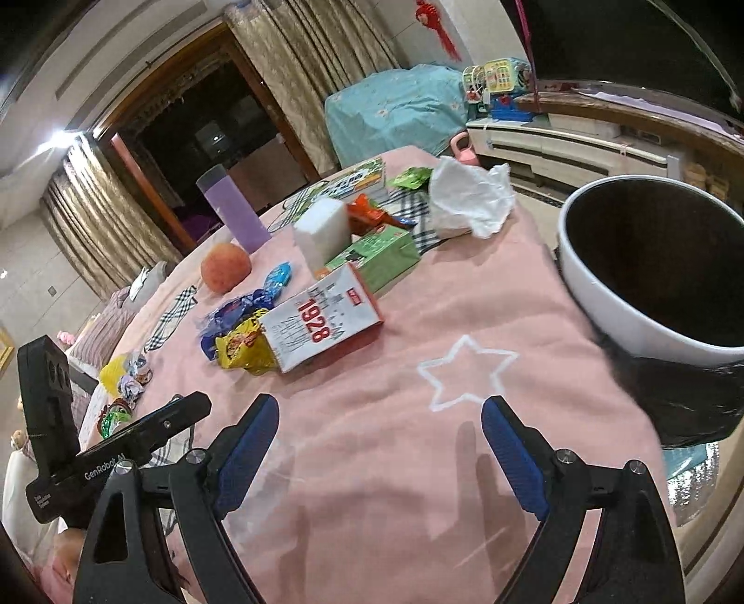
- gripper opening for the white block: 58 millimeters
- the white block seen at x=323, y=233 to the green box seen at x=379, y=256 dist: 54 millimeters
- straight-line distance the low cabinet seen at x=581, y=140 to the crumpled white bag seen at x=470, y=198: 976 millimeters
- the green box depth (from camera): 235 millimeters
